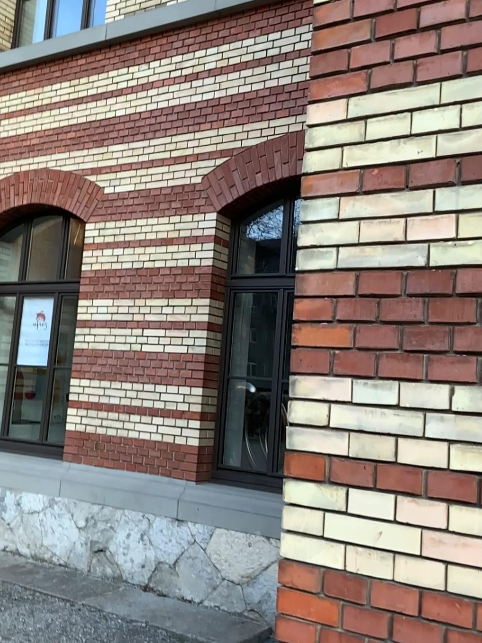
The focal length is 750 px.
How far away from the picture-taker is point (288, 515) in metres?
2.05

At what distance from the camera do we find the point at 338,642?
6.31ft

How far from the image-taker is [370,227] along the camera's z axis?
202 cm

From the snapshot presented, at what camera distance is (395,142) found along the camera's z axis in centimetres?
201

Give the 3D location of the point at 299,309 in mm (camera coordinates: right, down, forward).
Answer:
(161, -35, 2104)

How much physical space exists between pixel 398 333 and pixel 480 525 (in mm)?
491

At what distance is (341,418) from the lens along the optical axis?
199 centimetres

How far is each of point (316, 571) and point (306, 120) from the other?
4.09 ft

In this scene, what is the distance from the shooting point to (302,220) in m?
2.12

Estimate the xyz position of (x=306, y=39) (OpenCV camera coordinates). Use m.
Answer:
(0.20, -0.87, 2.32)

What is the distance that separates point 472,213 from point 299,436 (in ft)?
2.39

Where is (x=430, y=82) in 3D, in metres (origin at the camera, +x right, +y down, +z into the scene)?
(0.49, -0.63, 1.98)

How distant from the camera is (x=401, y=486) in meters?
1.88

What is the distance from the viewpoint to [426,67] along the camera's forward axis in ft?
6.52

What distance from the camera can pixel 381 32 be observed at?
2.07 metres
